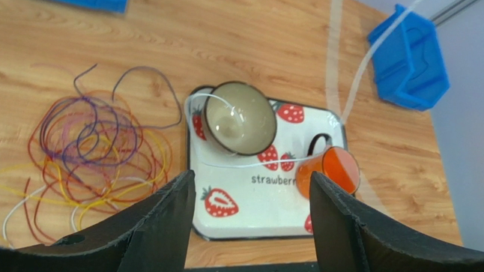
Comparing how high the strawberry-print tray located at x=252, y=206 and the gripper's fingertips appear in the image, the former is lower.
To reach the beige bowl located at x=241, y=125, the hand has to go left.
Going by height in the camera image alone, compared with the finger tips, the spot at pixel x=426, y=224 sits lower.
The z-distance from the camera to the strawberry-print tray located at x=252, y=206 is 55.9 cm.
